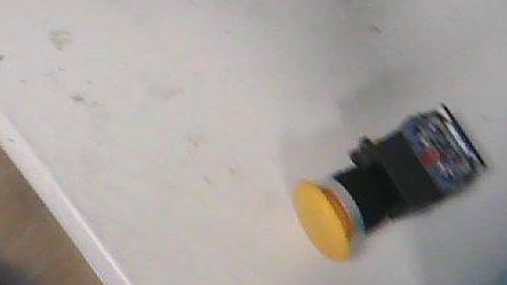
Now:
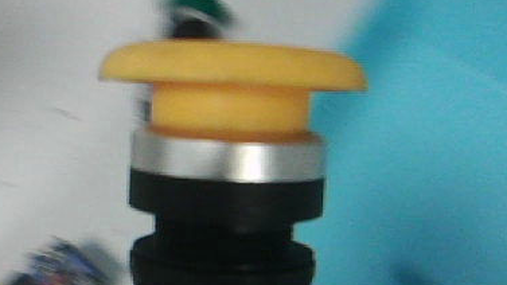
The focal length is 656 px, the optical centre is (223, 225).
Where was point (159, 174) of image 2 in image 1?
moved
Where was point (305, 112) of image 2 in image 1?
out of view
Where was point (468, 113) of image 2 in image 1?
out of view
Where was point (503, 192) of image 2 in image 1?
out of view
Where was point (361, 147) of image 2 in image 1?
out of view
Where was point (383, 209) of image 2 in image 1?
out of view
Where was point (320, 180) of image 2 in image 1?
moved
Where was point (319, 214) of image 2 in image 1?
out of view
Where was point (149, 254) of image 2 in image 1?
moved
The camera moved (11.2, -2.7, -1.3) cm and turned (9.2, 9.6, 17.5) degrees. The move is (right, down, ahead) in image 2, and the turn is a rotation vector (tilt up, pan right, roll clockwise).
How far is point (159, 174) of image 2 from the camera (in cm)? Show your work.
In image 1: it moved, so can't triangulate
Depth by eye ≈ 9.7 cm
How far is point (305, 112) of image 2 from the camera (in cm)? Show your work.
In image 1: out of view, so can't triangulate
Depth by eye ≈ 10.2 cm
